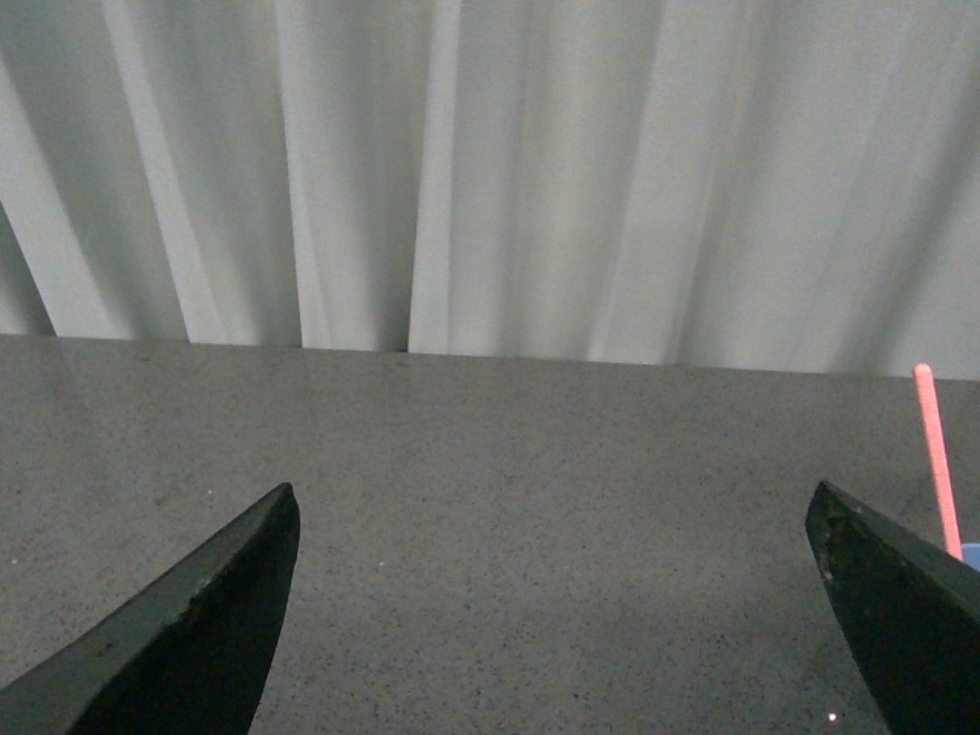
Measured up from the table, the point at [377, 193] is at 0.18 m.
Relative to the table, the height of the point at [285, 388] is 0.00 m.
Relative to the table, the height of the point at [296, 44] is 0.32 m.
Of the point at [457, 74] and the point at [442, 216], the point at [442, 216] is lower.
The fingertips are 0.27 m off the table.
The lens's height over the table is 0.34 m.
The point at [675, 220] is 0.17 m above the table.
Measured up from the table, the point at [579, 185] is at 0.20 m.
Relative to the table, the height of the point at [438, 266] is 0.11 m.
